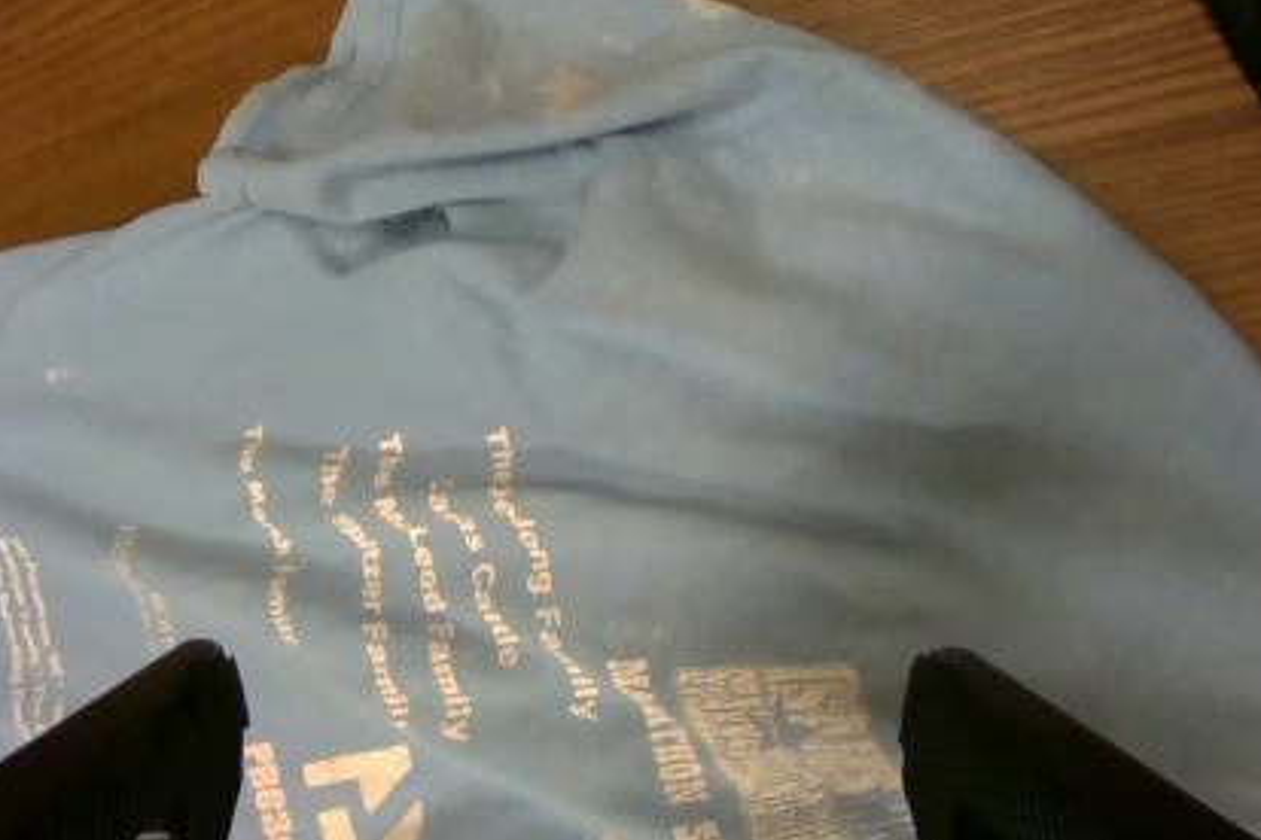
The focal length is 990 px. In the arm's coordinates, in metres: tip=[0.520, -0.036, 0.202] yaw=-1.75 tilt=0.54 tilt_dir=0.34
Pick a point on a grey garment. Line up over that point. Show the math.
Grey garment: pixel (635, 391)
Spot straight below the gripper: (770, 476)
Error right in the image: about -0.041 m
Error up in the image: about 0.025 m
Image right, in the arm's axes = (cos(yaw), sin(yaw)) = (cos(-1.75), sin(-1.75)) = (-0.178, -0.984)
Image up, in the arm's axes = (-sin(yaw), cos(yaw)) = (0.984, -0.178)
Move = error right * image right + error up * image up = -0.041 * (-0.178, -0.984) + 0.025 * (0.984, -0.178) = (0.032, 0.036) m
Target = tip + move = (0.520, -0.036) + (0.032, 0.036) = (0.552, 0.000) m
Length of the move = sqrt(0.032^2 + 0.036^2) = 0.048 m
Already lined up (within 0.02 m)? 0.048 >= 0.02, so no
